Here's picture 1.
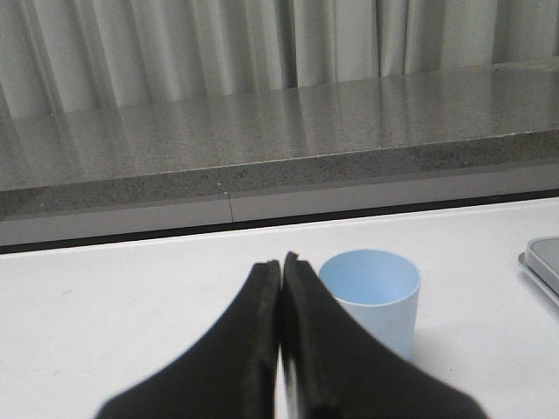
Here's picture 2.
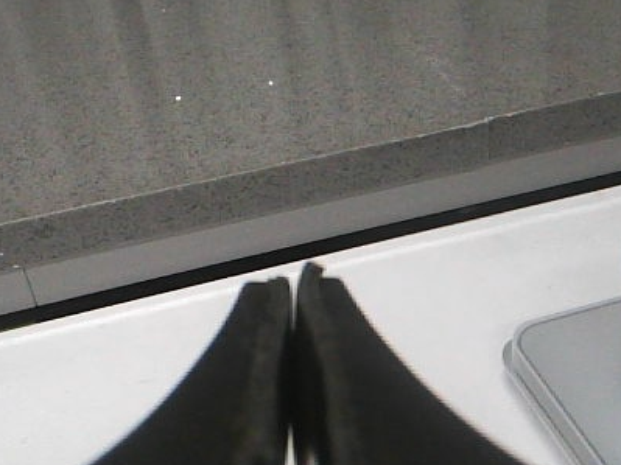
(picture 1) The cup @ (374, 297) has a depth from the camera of 36.3 centimetres.
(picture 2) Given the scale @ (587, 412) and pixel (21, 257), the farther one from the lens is pixel (21, 257).
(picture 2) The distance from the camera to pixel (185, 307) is 59.7 centimetres.
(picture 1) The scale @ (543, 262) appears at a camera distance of 38.5 centimetres.
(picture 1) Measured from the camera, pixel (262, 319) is 8.8 centimetres away.
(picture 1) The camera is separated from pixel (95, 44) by 113.4 centimetres.
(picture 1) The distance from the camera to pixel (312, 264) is 49.1 centimetres.
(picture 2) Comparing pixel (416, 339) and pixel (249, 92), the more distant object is pixel (249, 92).
